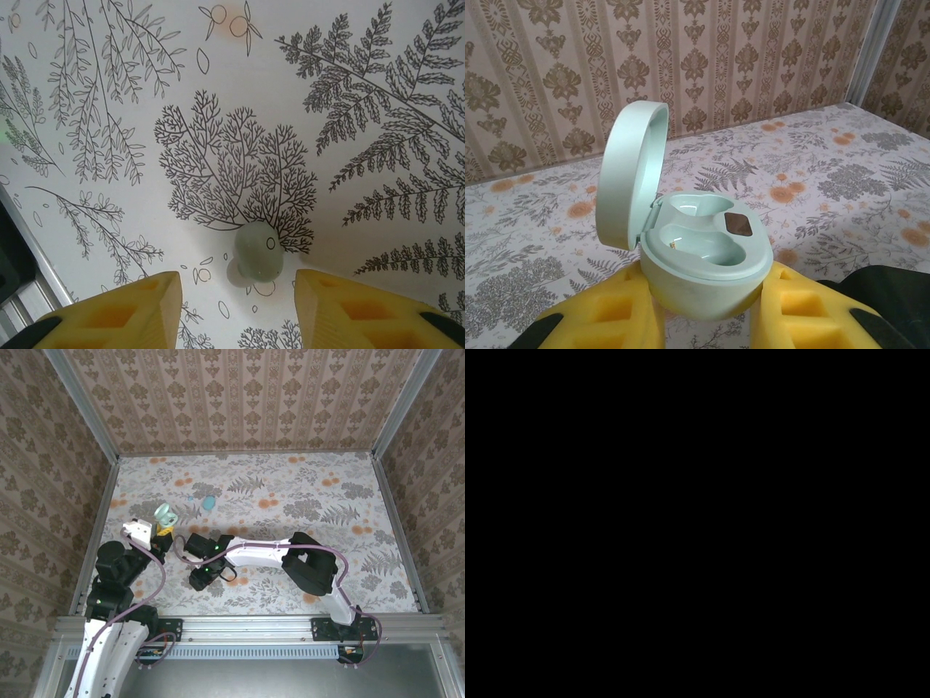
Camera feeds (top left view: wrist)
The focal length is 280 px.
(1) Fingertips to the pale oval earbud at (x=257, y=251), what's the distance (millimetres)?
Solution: 12
